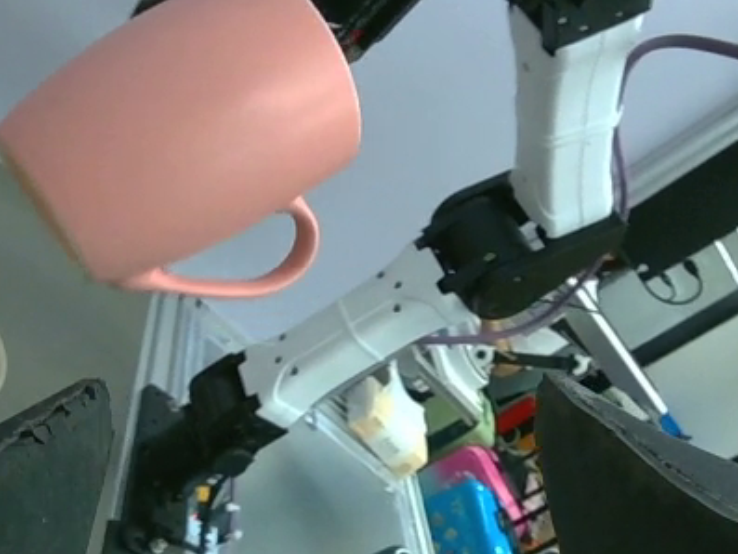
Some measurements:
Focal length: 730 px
Suppose the mug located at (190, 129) gets bumped leftward in the photo. Does that move it toward the centre?
No
Which side of the frame should the arm head for if it wants to avoid the mug: left or right?
Right
